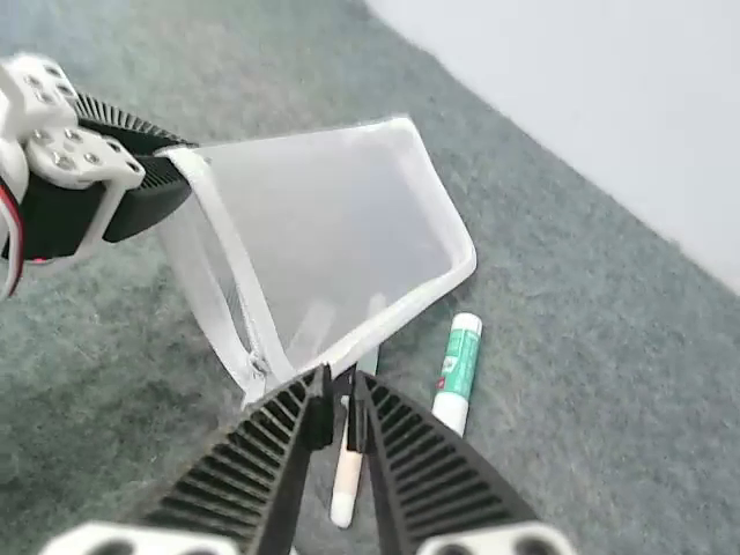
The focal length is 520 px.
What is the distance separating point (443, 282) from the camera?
38.6 cm

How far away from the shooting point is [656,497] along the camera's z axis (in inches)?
14.03

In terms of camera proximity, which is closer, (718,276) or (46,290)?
(46,290)

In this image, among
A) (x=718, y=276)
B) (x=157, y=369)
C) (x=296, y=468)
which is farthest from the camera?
(x=718, y=276)

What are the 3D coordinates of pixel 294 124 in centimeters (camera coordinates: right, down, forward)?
(-7.8, -13.8, 47.0)

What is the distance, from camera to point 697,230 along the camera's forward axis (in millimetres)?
514

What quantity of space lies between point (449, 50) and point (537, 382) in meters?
0.382

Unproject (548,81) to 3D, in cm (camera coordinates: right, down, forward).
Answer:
(16.7, -19.6, 52.1)

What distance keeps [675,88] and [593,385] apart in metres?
0.270

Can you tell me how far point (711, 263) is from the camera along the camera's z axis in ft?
1.721

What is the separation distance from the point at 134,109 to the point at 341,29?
261 millimetres

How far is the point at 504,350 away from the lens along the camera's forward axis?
389 mm

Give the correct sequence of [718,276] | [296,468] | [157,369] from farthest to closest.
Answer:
1. [718,276]
2. [157,369]
3. [296,468]

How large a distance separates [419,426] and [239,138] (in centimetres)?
38.4

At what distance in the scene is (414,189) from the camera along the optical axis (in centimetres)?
41.4

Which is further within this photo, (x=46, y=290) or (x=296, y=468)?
(x=46, y=290)

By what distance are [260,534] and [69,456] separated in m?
0.250

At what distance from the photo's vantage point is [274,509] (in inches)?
3.37

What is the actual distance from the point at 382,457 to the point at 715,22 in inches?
18.69

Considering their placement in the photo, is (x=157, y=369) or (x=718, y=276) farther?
(x=718, y=276)

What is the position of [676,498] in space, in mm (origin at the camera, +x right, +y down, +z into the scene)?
(204, 152, 360)

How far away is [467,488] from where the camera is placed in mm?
88

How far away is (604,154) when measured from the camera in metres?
0.525
